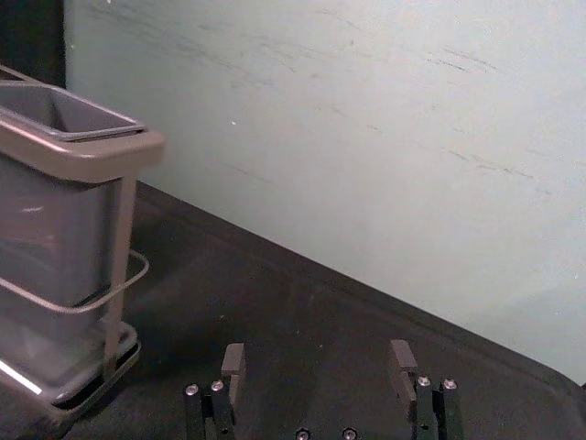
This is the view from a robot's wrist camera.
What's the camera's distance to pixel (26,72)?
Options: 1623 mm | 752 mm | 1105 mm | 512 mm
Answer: 752 mm
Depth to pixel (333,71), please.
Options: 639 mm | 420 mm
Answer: 639 mm
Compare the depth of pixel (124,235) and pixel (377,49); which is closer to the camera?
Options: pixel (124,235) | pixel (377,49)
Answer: pixel (124,235)
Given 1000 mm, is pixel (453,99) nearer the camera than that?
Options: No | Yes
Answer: Yes
